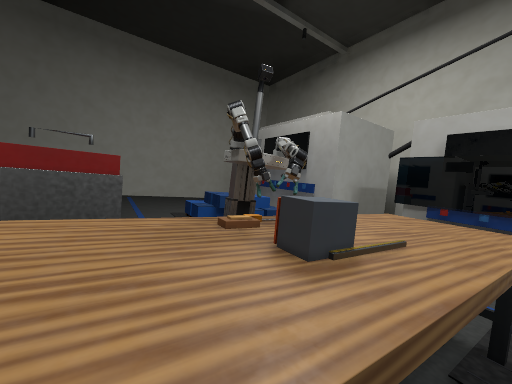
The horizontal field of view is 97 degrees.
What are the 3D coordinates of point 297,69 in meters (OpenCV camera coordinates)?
(1.748, -5.161, 9.537)

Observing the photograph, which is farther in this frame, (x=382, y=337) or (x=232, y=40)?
(x=232, y=40)

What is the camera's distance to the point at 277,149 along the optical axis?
165.9 cm

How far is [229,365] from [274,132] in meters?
6.041

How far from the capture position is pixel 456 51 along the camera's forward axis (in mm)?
5272

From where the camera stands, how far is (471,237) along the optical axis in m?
1.334

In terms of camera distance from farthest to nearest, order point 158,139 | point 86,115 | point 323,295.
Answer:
1. point 158,139
2. point 86,115
3. point 323,295

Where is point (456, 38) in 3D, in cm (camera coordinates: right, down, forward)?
(467.9, -358.2, 528.2)

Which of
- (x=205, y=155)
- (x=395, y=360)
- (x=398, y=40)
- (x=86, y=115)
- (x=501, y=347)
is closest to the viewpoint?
(x=395, y=360)

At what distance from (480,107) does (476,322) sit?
5.071 m

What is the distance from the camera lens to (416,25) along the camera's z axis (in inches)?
236.08

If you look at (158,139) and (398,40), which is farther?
(158,139)

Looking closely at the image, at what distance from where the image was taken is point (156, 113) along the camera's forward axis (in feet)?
28.877

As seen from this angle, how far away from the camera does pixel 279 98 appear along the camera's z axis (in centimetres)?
1076.0

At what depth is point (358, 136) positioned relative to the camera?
464.8 centimetres

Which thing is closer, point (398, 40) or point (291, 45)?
point (398, 40)

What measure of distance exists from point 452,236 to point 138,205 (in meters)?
6.865

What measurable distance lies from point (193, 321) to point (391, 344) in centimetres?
30.3

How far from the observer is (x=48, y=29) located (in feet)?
22.778

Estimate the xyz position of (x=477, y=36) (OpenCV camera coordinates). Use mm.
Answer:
(4871, -3419, 4978)

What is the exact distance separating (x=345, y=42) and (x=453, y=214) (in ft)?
22.718

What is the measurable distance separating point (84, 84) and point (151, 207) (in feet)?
16.481

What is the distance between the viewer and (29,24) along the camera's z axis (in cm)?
671.4
